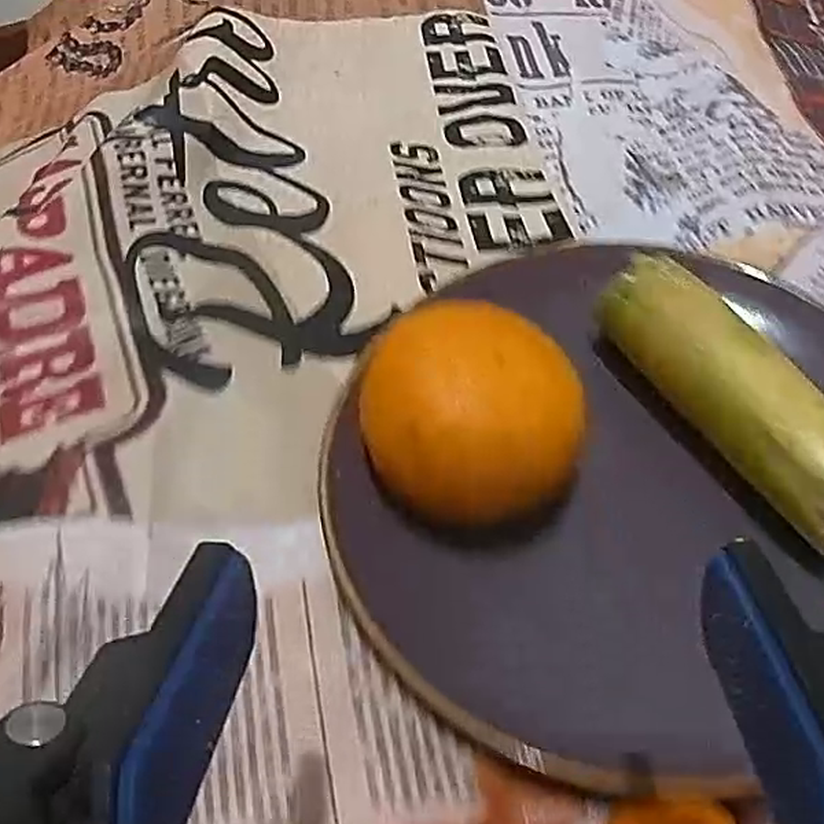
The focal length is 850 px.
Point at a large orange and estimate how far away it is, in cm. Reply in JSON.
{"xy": [468, 401], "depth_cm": 21.4}
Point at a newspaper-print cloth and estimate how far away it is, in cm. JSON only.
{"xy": [346, 91], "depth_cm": 42.9}
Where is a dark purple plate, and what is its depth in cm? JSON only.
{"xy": [552, 643], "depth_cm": 21.3}
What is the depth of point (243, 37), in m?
0.429
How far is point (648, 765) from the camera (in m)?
0.179
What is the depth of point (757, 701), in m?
0.089
